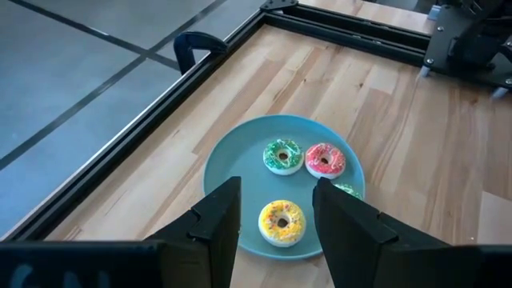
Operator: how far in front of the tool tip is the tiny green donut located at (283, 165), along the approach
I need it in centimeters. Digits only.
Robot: 19.3
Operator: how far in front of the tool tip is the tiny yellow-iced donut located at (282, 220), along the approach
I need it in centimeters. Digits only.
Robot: 13.9
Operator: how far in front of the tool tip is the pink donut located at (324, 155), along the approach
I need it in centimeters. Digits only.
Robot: 20.8
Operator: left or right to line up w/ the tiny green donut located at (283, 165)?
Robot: right
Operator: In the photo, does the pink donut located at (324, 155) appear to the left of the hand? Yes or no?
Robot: no
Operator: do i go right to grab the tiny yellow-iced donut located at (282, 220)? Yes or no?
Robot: yes
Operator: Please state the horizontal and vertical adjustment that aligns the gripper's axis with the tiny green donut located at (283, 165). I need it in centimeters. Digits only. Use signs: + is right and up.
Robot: (2.1, -7.4)
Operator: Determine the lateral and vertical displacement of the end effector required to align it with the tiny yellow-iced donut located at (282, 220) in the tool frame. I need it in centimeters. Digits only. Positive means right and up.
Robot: (1.6, -11.5)
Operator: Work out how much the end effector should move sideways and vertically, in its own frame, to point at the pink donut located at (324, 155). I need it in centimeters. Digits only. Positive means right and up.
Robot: (7.3, -6.8)
